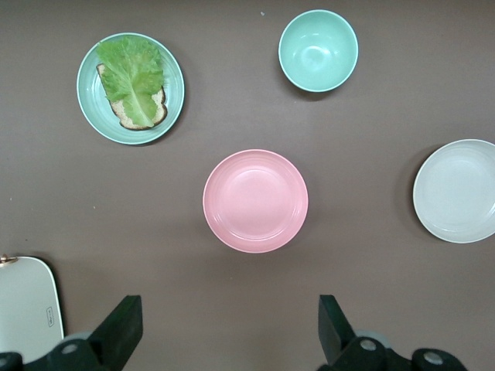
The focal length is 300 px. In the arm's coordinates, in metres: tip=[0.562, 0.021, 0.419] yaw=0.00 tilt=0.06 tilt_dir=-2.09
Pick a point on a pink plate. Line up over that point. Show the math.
Pink plate: pixel (255, 196)
Going straight down, the gripper lands at: (251, 190)
Error right in the image: about 0.008 m
Error up in the image: about -0.013 m
Image right, in the arm's axes = (cos(yaw), sin(yaw)) = (cos(0.00), sin(0.00)) = (1.000, 0.000)
Image up, in the arm's axes = (-sin(yaw), cos(yaw)) = (0.000, 1.000)
Move = error right * image right + error up * image up = 0.008 * (1.000, 0.000) + (-0.013) * (0.000, 1.000) = (0.008, -0.013) m
Goal = tip + move = (0.562, 0.021) + (0.008, -0.013) = (0.570, 0.008) m
Distance to move = sqrt(0.008^2 + (-0.013)^2) = 0.015 m
Lined up to begin with (within 0.02 m)? 0.015 < 0.02, so yes
